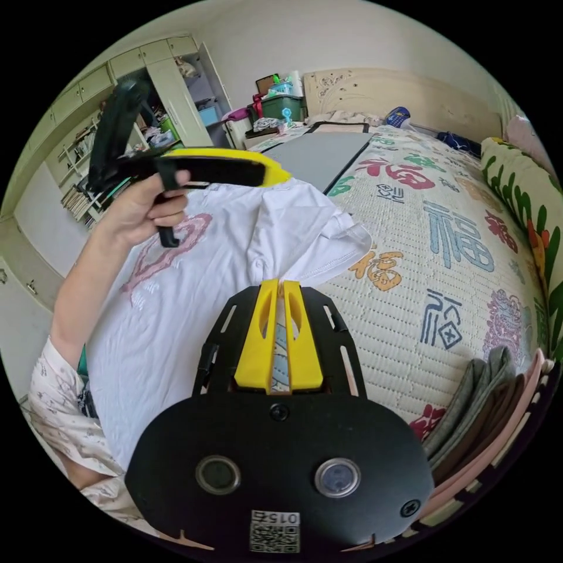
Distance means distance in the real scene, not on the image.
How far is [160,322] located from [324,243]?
0.394 m

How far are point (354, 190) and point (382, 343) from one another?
42.6 cm

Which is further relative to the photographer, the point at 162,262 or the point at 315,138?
the point at 315,138

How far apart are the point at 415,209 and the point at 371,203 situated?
0.125 meters

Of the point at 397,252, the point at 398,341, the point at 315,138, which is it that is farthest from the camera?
the point at 315,138

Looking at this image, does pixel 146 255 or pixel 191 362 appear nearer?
pixel 191 362

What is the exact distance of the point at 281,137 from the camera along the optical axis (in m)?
1.315

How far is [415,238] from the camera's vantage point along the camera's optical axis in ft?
0.908

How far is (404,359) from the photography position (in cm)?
18.2

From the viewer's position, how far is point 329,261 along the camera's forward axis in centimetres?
29.1

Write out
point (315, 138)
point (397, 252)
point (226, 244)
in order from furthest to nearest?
point (315, 138) > point (226, 244) > point (397, 252)

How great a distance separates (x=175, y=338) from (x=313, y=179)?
609mm

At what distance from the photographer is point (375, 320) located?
0.737 ft

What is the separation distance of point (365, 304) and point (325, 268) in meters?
0.094

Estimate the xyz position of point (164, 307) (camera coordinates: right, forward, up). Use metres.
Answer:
(-0.278, 0.335, -0.053)

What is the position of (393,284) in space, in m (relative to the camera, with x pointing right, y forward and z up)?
(0.193, 0.244, 0.001)

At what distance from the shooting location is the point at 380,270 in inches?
10.42

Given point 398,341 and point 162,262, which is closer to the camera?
point 398,341

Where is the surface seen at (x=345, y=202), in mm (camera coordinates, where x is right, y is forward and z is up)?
(172, 389, 223)

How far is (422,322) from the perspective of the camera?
7.80 inches

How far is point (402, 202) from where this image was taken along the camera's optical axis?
343mm

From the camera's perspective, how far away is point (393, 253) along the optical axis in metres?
0.274

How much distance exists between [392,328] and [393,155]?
87.2cm
